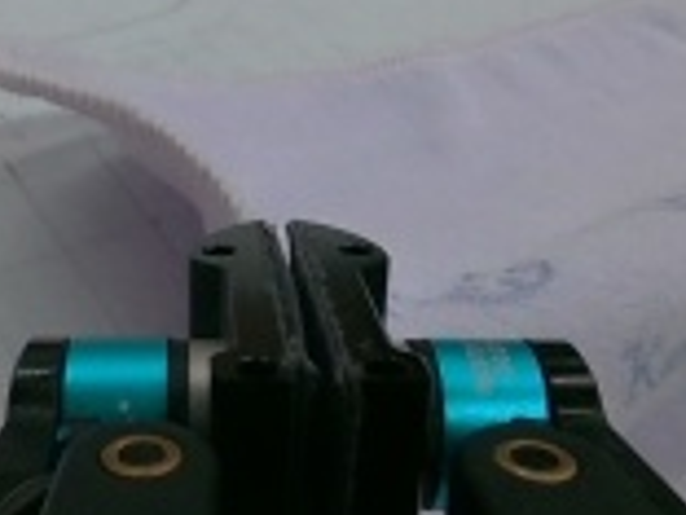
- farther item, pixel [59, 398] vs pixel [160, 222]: Pixel [160, 222].
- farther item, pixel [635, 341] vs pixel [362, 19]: Pixel [362, 19].
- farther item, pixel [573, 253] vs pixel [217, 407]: Pixel [573, 253].
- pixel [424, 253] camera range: 8 inches.
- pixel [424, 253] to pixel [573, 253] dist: 1 inch.
